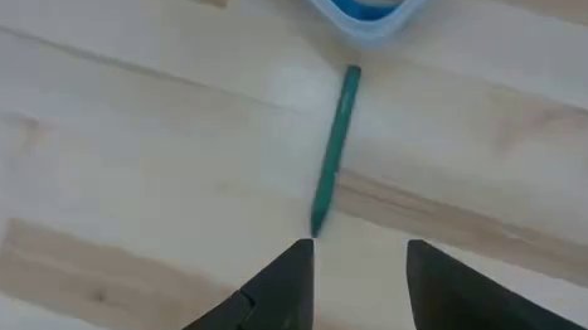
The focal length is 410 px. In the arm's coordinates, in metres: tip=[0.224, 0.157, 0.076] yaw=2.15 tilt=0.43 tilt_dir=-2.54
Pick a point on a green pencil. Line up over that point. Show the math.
Green pencil: pixel (325, 189)
Where the gripper would land: (345, 235)
Error right in the image ≈ -0.010 m
Error up in the image ≈ 0.022 m
Image right, in the arm's axes = (cos(yaw), sin(yaw)) = (cos(2.15), sin(2.15)) = (-0.547, 0.837)
Image up, in the arm's axes = (-sin(yaw), cos(yaw)) = (-0.837, -0.547)
Move = error right × image right + error up × image up = -0.010 × (-0.547, 0.837) + 0.022 × (-0.837, -0.547) = (-0.013, -0.020) m
Target = tip + move = (0.224, 0.157) + (-0.013, -0.020) = (0.211, 0.137) m
Distance to move = √((-0.013)² + (-0.020)²) = 0.024 m
Lined up to begin with (within 0.02 m)? 0.024 ≥ 0.02, so no
